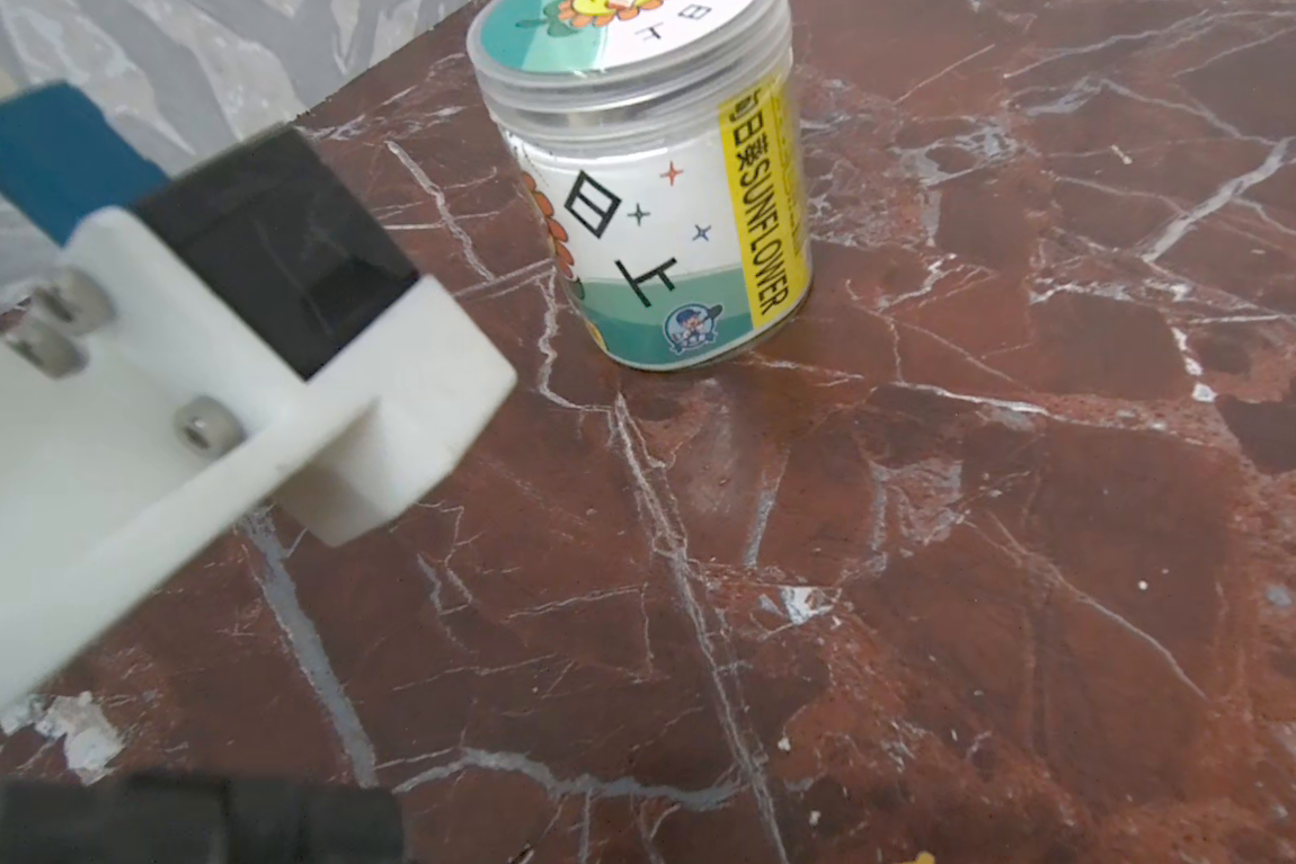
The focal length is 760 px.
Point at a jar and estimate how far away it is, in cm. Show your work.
Position in the image: (646, 160)
Edge pixels: (532, 198), (789, 103)
Span in pixels = √((789 - 532)² + (198 - 103)²) = 274 px
True span ≈ 7.2 cm
Distance = focal length × true span / span in pixels = 760 × 7.2 / 274 = 20.0 cm
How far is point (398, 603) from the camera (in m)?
0.200
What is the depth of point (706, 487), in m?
0.208
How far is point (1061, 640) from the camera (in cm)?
16.7
